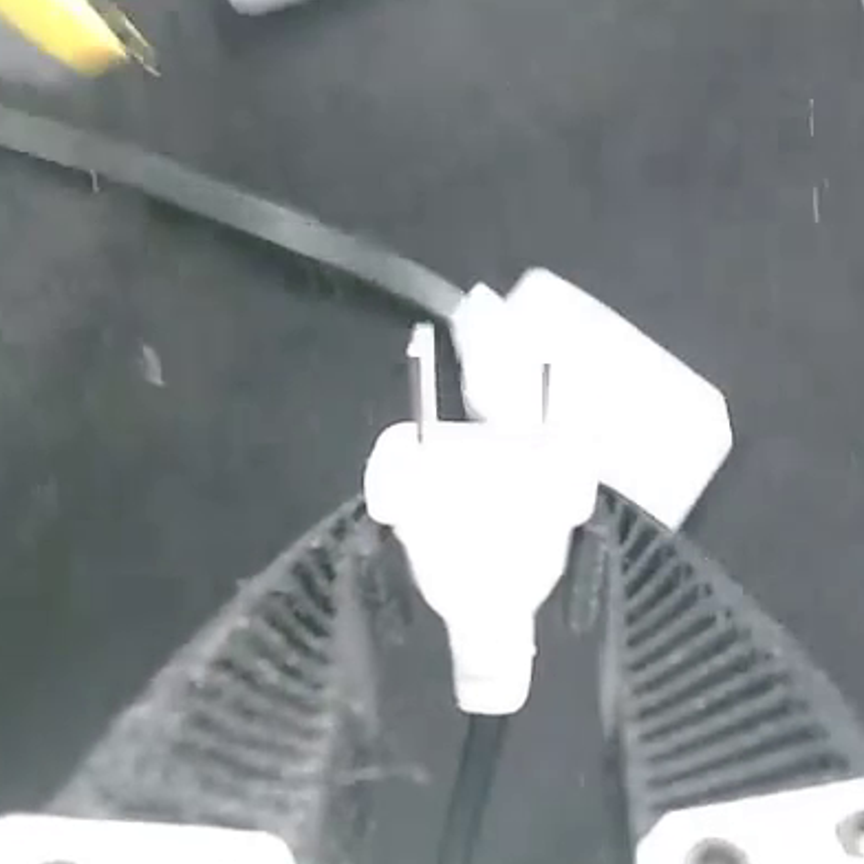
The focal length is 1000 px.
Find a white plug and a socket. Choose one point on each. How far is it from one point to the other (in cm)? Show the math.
White plug: pixel (483, 554), depth ≈ 11.7 cm
Socket: pixel (622, 411), depth ≈ 19.8 cm
Gap in the image plane ≈ 2.6 cm
Depth gap = 19.8 − 11.7 = 8.1 cm
Distance = √(gap in the image plane² + depth gap²) = √(2.6² + 8.1²) = 8.5 cm
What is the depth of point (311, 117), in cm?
22.0
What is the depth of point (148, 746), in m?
0.08
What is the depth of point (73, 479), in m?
0.20
